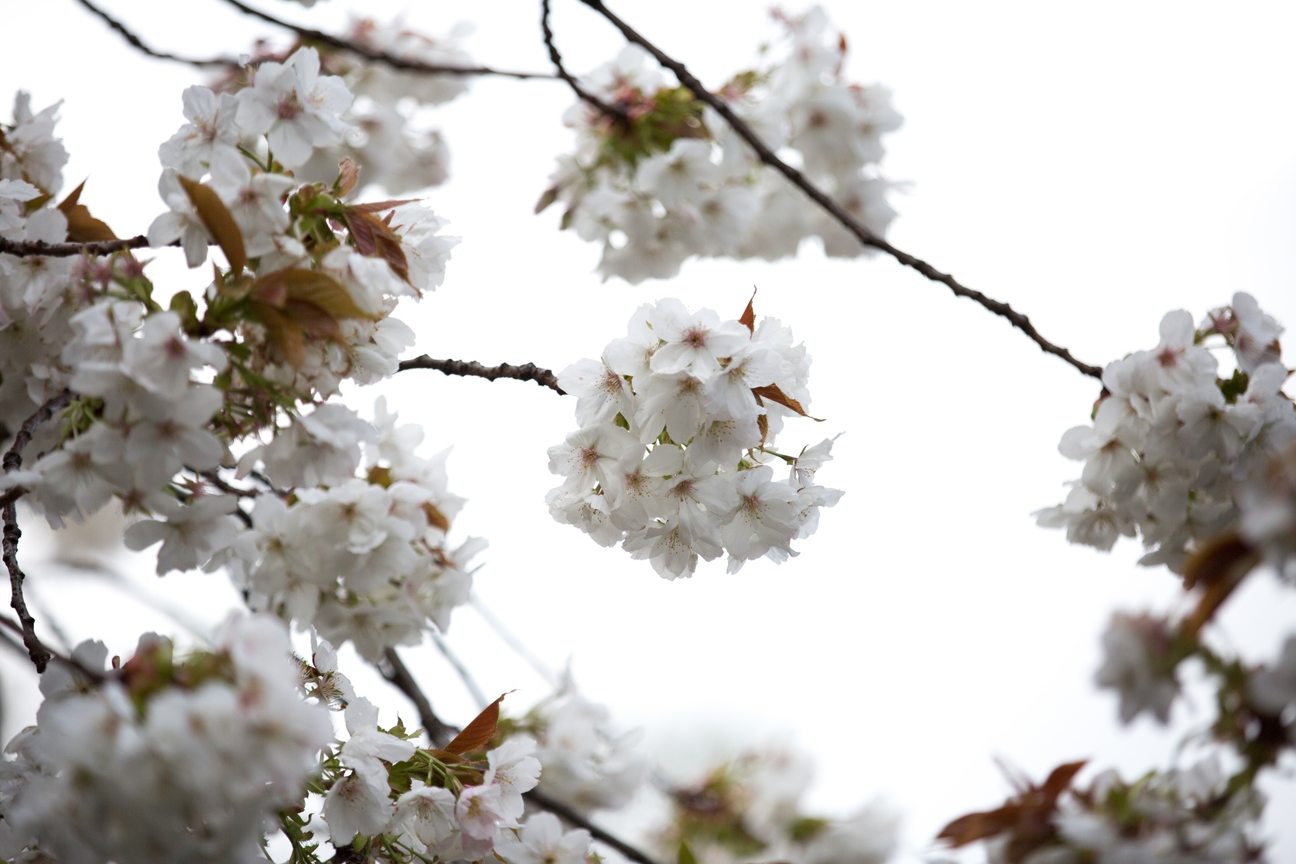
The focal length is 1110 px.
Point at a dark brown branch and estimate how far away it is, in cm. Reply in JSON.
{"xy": [486, 370], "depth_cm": 54.4}
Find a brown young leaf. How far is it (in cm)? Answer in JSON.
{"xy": [308, 291], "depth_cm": 44.1}
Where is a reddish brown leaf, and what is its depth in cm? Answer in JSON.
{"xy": [217, 222], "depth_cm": 44.3}
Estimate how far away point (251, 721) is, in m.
0.350
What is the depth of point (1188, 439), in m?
0.534
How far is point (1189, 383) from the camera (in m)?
0.537
